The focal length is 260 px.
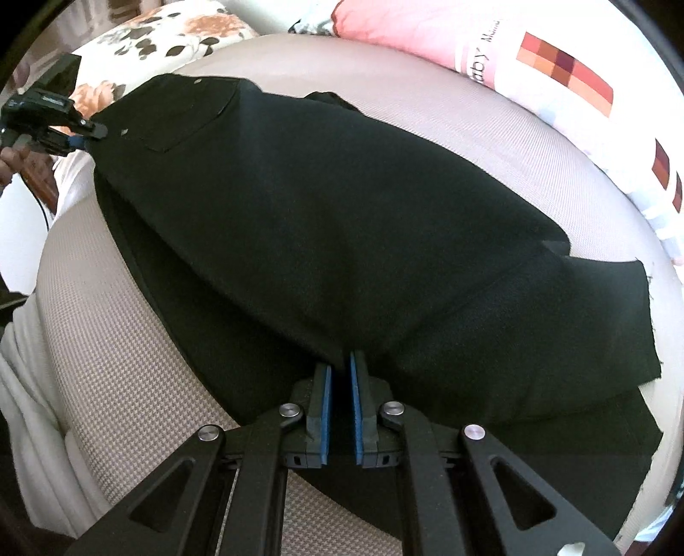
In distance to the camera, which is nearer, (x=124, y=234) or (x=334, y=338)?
(x=334, y=338)

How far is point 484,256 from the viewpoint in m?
0.129

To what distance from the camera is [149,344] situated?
130mm

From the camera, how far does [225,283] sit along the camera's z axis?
12.6 cm

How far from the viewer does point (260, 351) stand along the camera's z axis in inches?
4.60

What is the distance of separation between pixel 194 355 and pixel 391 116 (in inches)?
10.61

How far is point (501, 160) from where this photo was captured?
0.207 metres

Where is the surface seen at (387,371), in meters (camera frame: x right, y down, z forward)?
(0.021, 0.036, 0.111)

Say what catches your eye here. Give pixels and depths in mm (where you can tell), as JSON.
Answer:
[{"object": "beige woven cushion", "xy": [128, 342], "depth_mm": 130}, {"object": "floral pillow", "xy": [170, 30]}]

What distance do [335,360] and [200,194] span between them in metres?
0.134

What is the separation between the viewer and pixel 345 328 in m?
0.117

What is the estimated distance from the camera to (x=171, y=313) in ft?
0.410

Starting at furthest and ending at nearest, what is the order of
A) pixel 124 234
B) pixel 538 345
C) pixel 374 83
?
1. pixel 374 83
2. pixel 124 234
3. pixel 538 345

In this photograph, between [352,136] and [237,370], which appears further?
[352,136]

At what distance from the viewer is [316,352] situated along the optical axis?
0.113 meters

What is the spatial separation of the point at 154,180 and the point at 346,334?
19.0 cm

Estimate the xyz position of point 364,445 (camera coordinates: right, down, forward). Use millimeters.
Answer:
(6, 41, 61)

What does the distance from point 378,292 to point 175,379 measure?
0.401 feet
